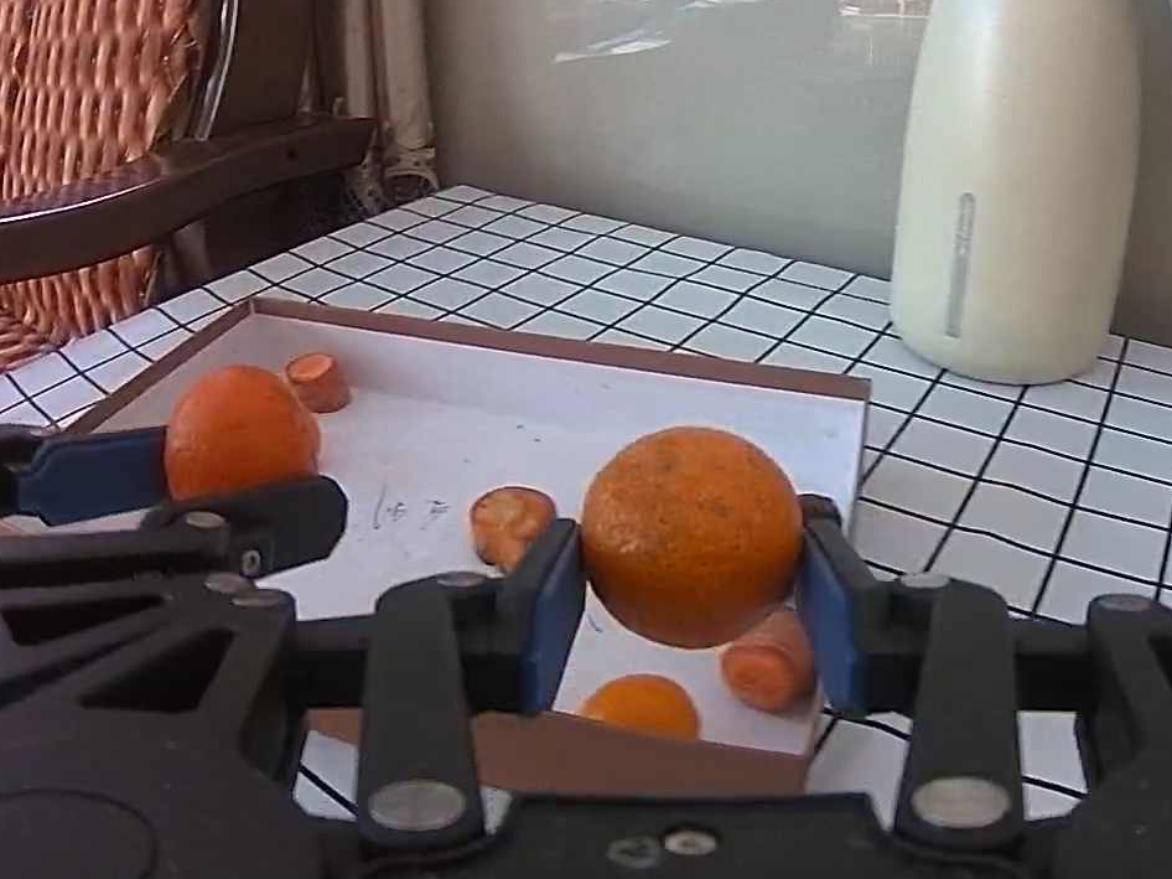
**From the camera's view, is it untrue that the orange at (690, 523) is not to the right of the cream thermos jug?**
no

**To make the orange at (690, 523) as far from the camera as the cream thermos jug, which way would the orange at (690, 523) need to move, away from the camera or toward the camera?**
away from the camera

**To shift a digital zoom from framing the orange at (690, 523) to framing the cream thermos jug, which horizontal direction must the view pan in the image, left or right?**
right

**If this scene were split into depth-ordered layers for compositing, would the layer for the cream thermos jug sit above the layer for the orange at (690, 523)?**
no

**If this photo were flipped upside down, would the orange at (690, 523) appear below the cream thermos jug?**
no

